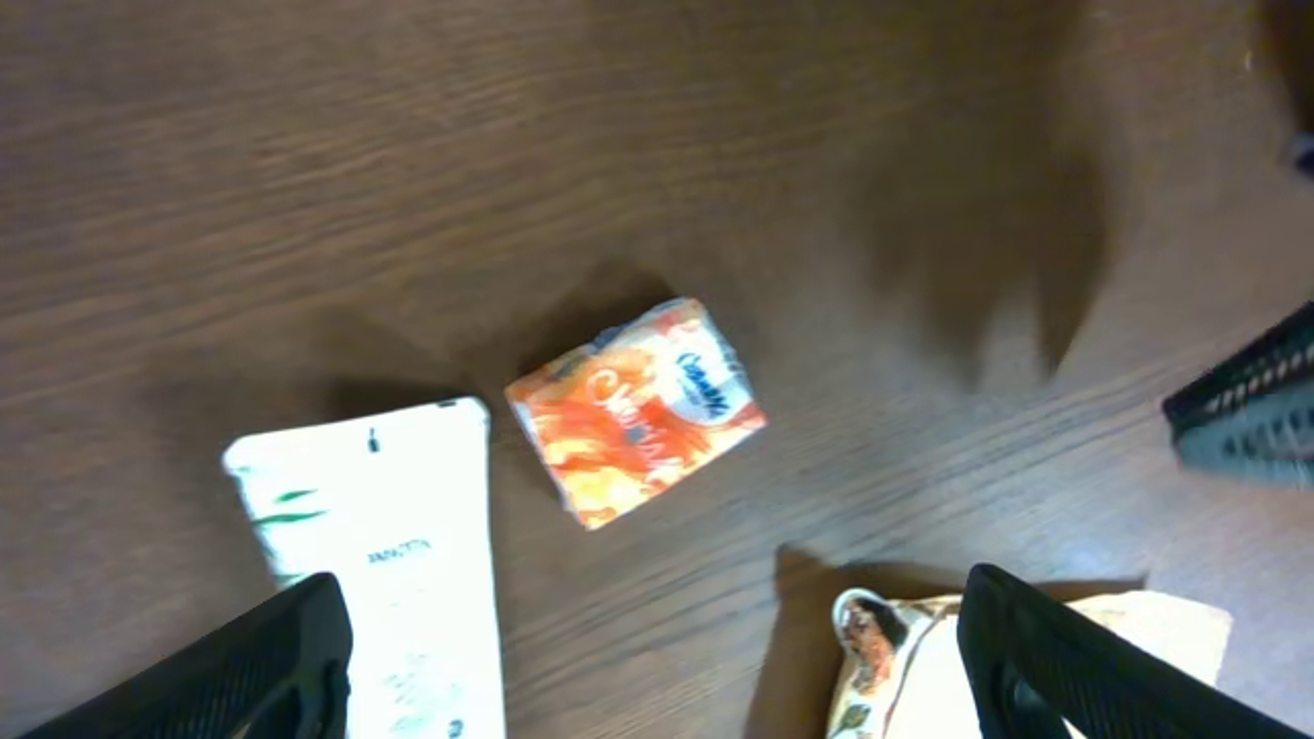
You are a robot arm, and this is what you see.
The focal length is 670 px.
Is the orange Kleenex pack narrow enough to fit between the fingers when they open to 1 inch?
Answer: no
Imagine someone sliding the white Pantene tube over to the orange Kleenex pack. Right or left, in the image?
Answer: right
